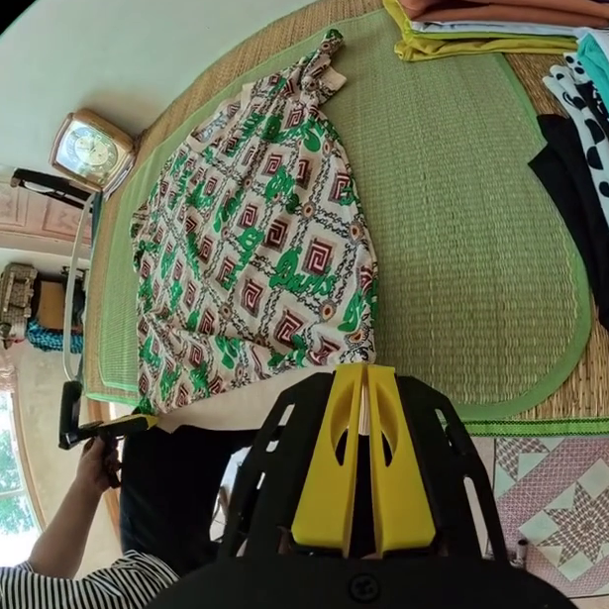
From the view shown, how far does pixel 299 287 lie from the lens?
0.325 metres

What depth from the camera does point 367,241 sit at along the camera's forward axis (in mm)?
287

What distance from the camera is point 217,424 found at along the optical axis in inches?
15.51

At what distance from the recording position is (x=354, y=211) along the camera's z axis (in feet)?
0.993
